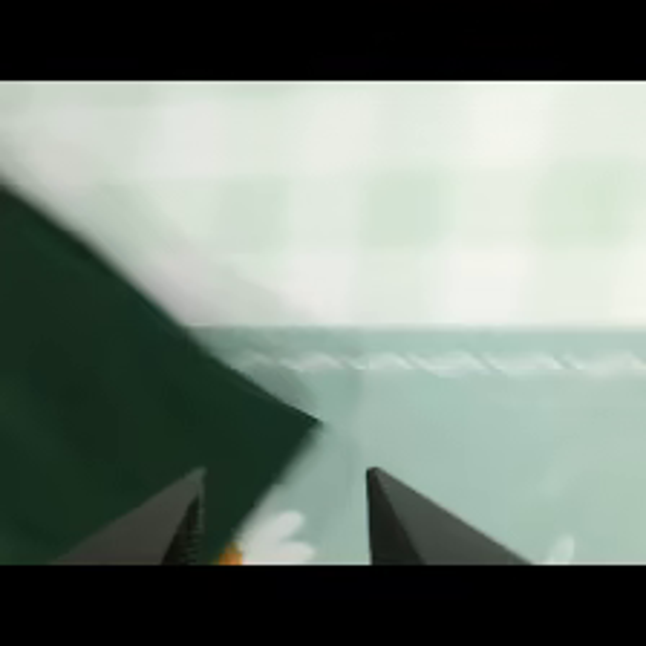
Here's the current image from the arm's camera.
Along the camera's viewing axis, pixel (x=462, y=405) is 32.3 cm out.
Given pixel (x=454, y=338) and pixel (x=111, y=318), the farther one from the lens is pixel (x=111, y=318).
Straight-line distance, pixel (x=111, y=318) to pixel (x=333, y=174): 14.7 cm.
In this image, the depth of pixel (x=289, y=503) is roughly 36.1 cm.
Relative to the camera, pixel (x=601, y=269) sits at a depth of 29.5 cm.
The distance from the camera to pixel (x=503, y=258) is 30.7 cm.
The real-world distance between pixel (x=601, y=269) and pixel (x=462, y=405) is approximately 8.7 cm.
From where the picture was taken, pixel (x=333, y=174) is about 32.5 cm away.
